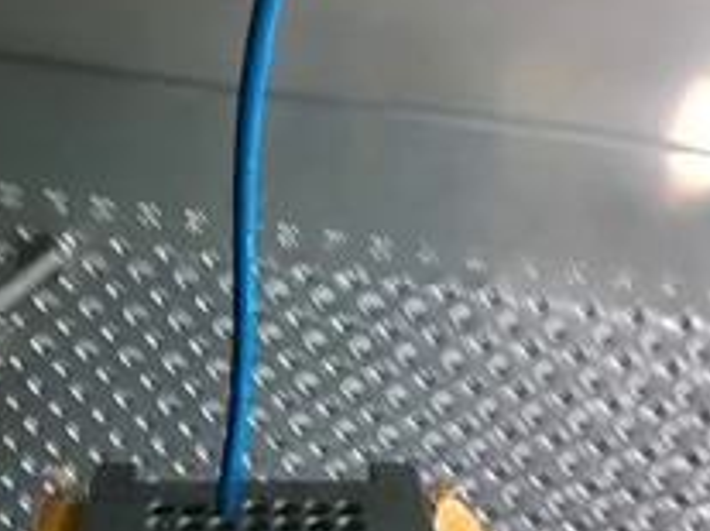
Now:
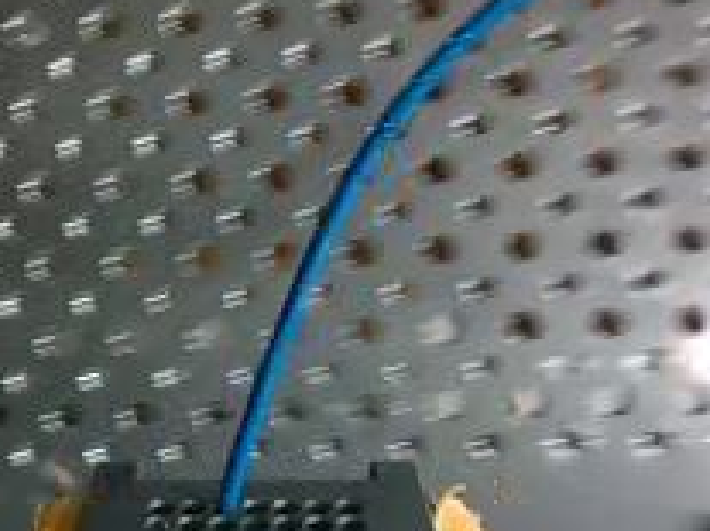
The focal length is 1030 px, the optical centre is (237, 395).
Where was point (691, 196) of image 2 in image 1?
out of view
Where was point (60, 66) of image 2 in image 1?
out of view
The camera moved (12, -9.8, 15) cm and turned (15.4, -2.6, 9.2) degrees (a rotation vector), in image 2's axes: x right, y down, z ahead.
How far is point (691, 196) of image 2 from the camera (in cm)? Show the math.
In image 1: out of view, so can't triangulate
Estimated depth ≈ 25.2 cm
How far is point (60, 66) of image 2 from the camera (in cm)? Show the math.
In image 1: out of view, so can't triangulate
Estimated depth ≈ 26.4 cm
